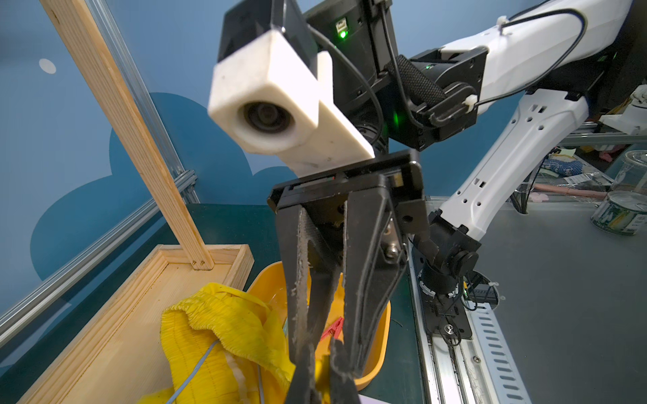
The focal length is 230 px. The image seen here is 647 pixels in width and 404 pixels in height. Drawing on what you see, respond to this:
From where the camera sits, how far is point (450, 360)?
35.1cm

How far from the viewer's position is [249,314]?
28.6cm

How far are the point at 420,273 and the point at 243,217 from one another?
48.4 cm

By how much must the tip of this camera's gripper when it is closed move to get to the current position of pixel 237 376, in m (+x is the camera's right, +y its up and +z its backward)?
(-0.084, -0.101, -0.139)

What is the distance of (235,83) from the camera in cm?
7.0

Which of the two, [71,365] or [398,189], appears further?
[71,365]

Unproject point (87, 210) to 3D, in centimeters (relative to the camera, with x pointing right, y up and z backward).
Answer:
(-52.7, 2.0, -51.4)

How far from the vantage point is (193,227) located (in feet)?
1.529

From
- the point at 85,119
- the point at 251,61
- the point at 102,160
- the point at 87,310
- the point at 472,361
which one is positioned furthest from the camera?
the point at 102,160

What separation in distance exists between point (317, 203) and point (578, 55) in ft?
1.093

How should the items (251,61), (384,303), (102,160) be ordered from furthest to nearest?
1. (102,160)
2. (384,303)
3. (251,61)

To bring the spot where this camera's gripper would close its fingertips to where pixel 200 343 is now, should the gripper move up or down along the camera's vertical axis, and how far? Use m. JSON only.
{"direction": "down", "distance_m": 0.081}

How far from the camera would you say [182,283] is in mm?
497

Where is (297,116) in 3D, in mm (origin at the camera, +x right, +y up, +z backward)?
(-7, 33, -78)

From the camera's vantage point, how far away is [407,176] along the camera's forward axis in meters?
0.132

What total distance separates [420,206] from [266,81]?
0.340ft

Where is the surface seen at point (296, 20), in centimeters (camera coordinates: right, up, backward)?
(-0.8, 6.5, -7.9)

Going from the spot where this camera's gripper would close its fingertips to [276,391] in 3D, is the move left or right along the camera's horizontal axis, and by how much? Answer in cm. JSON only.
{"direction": "left", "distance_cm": 4.5}

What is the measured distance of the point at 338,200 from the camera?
13.5 cm

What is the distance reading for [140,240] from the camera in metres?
0.607

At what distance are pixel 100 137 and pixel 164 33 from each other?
276 mm

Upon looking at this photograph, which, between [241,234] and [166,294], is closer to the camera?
[166,294]

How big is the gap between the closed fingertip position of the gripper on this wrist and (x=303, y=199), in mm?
79

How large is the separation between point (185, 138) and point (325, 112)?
2.474ft

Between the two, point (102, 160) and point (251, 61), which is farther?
point (102, 160)

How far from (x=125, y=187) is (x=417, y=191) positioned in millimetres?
735

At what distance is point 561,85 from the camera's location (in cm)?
28.1
